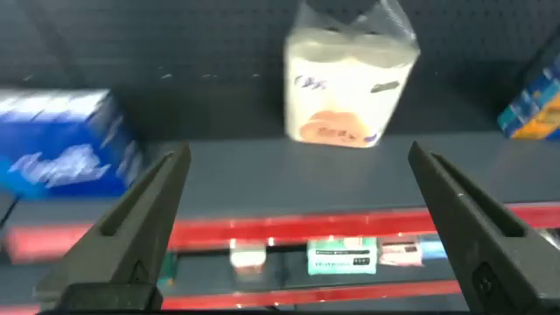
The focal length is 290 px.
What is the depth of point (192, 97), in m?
0.537
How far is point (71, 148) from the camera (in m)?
0.326
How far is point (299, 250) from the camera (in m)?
0.790
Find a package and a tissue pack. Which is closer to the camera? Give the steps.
Package: pixel (71, 156), depth ≈ 33.3 cm
Tissue pack: pixel (529, 118), depth ≈ 44.5 cm
Compare the depths: 33.3 < 44.5
Closer: package
